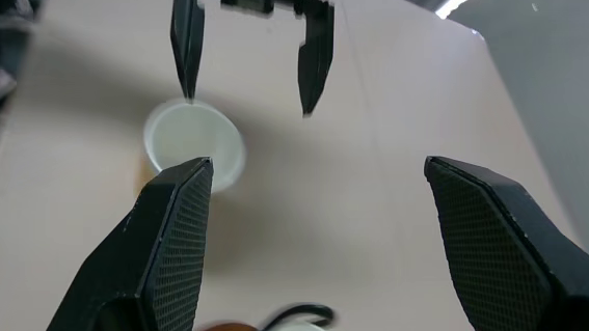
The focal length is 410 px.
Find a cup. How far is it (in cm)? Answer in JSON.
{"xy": [184, 132], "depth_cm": 34.4}
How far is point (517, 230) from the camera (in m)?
0.067
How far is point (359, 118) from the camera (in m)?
0.552
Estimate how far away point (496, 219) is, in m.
0.072
